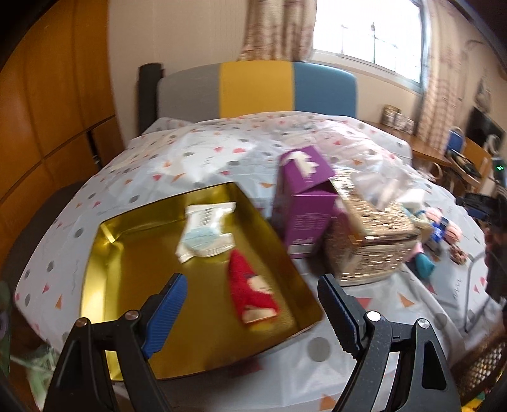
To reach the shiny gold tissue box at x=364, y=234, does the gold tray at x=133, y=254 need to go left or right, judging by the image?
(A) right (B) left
(A) right
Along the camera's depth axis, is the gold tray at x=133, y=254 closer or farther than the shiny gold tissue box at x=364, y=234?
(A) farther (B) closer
(A) farther
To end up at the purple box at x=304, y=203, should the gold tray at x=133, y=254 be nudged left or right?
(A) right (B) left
(A) right
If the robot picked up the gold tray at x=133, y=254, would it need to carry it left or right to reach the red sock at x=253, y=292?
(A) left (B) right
(B) right
